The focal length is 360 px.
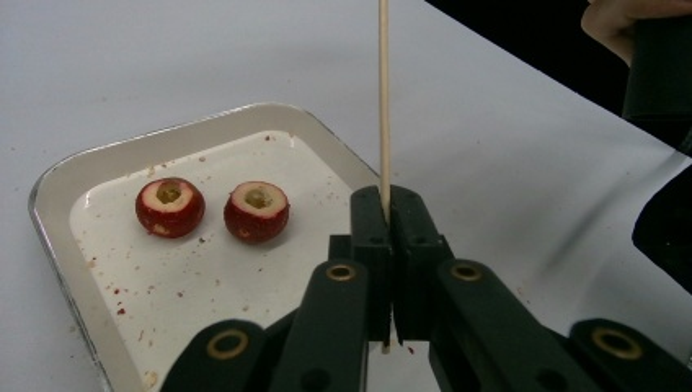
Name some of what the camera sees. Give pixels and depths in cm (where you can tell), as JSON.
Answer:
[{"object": "white tray", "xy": [56, 178], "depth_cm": 16.2}, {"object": "thin skewer", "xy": [384, 98]}]

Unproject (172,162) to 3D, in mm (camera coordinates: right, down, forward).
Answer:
(-99, -19, 201)

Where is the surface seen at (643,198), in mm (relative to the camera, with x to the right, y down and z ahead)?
(240, 2, 283)

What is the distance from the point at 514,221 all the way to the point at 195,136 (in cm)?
20.8

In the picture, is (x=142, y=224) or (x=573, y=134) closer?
(x=142, y=224)

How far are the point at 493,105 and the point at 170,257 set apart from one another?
0.997ft

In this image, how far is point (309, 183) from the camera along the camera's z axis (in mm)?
212

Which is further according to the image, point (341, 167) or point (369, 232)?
point (341, 167)

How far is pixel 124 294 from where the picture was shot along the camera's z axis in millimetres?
147

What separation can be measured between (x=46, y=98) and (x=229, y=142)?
11.5cm

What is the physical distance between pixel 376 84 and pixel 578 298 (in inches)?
8.76

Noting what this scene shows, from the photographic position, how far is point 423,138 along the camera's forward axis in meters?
0.28

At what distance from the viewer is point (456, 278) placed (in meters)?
0.07

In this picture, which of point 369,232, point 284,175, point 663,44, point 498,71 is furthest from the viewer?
point 498,71

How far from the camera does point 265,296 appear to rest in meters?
0.16

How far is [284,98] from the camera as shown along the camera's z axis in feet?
0.89

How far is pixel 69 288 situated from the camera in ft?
0.42

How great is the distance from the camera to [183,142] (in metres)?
0.20
